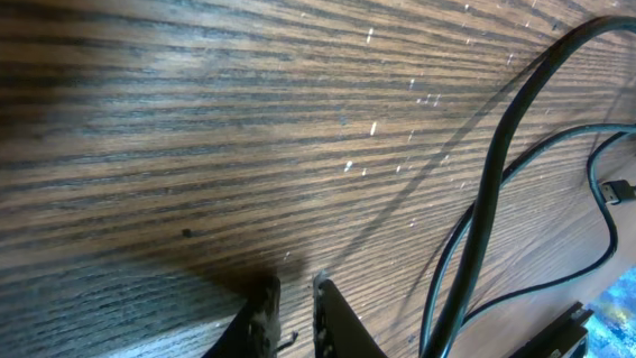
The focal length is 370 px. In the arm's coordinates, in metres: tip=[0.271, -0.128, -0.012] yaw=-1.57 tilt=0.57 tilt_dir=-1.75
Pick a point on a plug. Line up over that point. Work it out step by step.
Plug: pixel (618, 192)
Going straight down, the gripper lands at: (288, 283)
Offset right in the picture ≈ 0.257 m
Offset up in the picture ≈ -0.063 m, ignoring height (the point only appears above the landing spot because of the viewpoint)
Picture right, in the arm's axes = (cos(yaw), sin(yaw)) = (cos(-1.57), sin(-1.57)) = (0.001, -1.000)
Picture up, in the arm's axes = (-sin(yaw), cos(yaw)) = (1.000, 0.001)
Move = offset right × picture right + offset up × picture up = 0.257 × (0.001, -1.000) + (-0.063) × (1.000, 0.001) = (-0.063, -0.257) m
Goal = tip + move = (0.271, -0.128) + (-0.063, -0.257) = (0.208, -0.385) m
Length of the move = √((-0.063)² + (-0.257)²) = 0.265 m
Lined up to begin with (within 0.02 m)? 0.265 ≥ 0.02, so no
